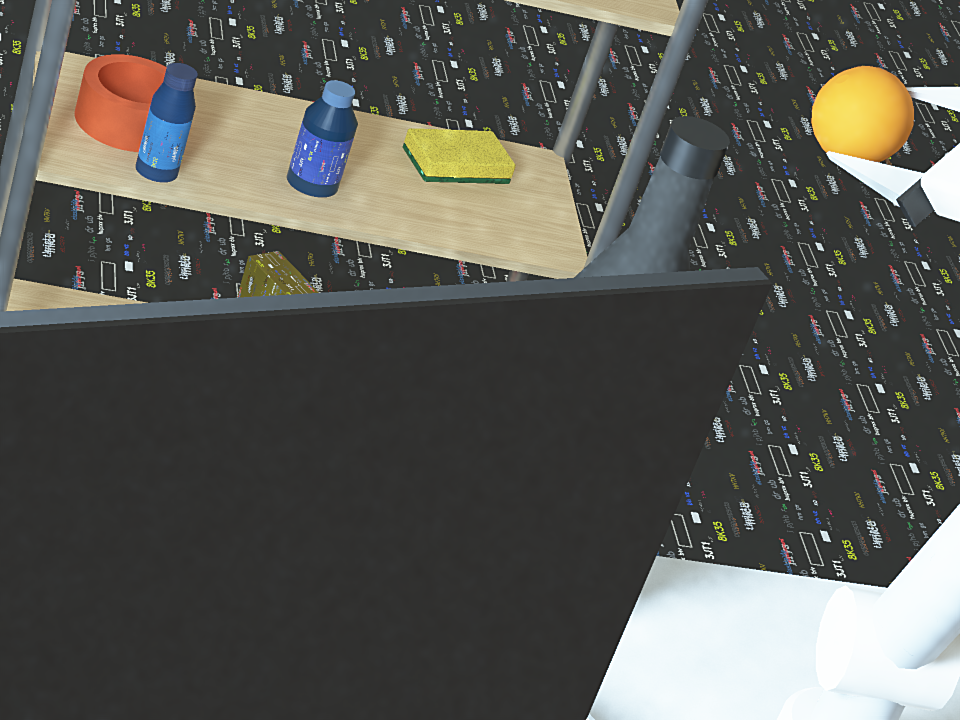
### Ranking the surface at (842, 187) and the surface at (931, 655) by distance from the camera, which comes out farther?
the surface at (842, 187)

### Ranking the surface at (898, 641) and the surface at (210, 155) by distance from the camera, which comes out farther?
the surface at (210, 155)

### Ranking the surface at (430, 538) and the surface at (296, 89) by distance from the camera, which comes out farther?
the surface at (296, 89)

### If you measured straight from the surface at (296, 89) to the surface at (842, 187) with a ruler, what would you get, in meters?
0.78 m

